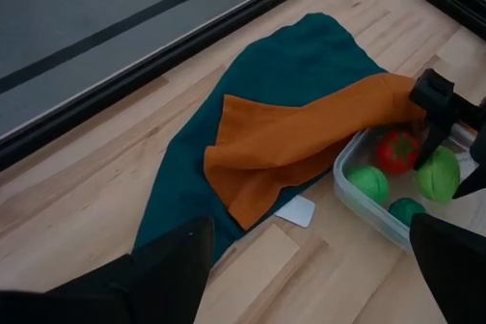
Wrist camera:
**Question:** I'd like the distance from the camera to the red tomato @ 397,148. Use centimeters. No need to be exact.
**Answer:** 38 centimeters

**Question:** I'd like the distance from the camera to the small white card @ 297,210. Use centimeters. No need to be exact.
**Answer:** 37 centimeters

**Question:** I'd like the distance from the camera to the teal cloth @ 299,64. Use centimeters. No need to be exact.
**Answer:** 47 centimeters

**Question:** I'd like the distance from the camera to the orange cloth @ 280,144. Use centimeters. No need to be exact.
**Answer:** 36 centimeters

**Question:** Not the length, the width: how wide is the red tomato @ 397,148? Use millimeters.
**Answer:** 49 millimeters

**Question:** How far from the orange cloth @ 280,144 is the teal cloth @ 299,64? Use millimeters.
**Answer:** 172 millimeters

